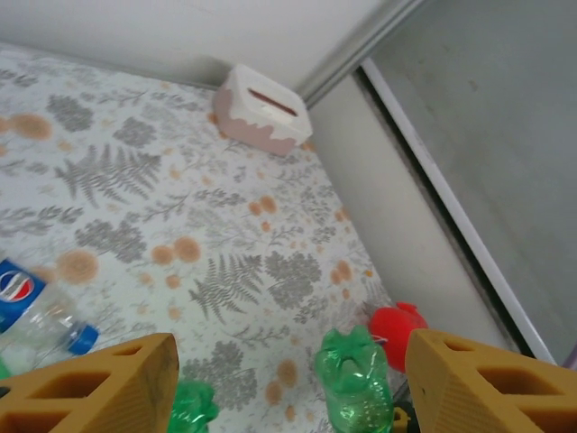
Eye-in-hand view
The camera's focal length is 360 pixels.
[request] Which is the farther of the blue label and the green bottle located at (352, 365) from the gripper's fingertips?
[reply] blue label
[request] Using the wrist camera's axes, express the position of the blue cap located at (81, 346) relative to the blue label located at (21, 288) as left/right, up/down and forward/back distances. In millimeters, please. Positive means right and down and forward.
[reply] (+32, +65, +37)
